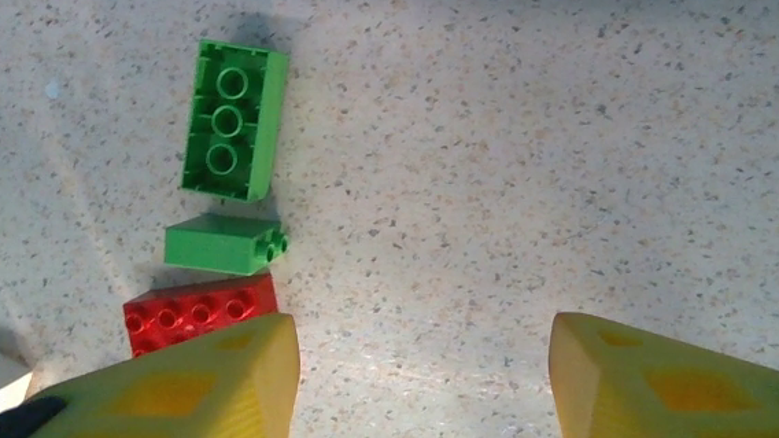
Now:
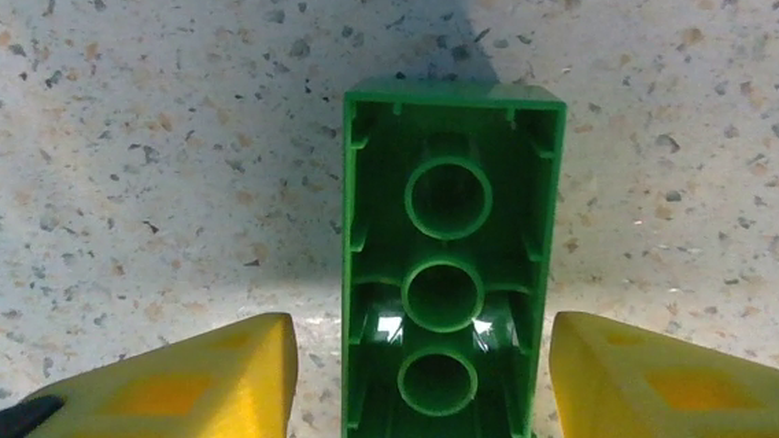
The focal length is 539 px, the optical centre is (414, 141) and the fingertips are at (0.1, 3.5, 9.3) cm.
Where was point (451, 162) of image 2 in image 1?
[235, 70]
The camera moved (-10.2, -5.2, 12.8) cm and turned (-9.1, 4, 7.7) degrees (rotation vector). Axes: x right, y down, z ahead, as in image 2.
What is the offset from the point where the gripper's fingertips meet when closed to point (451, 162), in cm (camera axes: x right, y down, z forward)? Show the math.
Same point in image 1: (235, 70)
Lens distortion: small
With the camera's turn undone = (235, 70) rotated by (9.1, -4, -7.7) degrees = (171, 6)
Disparity in x = 171 - 451 = -280 px
Pixels from centre = 171 - 414 = -243 px
Depth = (focal length · move right - pixels from centre · move ahead) / disparity = (539 · (-10.2) - (-243) · 12.8) / (-280) = (-5497.8 - (-3110.4)) / (-280) = -2387.4 / (-280) = 8.5 cm
Right of the camera = (x - centre x) · depth / focal length = (451 - 414) · 8.5 / 539 = 0.6 cm
Down from the camera = (y - centre y) · depth / focal length = (162 - 141) · 8.5 / 539 = 0.3 cm
Offset = (right, down, depth) - fingertips = (0.6, 0.3, 8.5) - (0.1, 3.5, 9.3) = (0.5, -3.2, -0.8) cm
Between the fingers? no
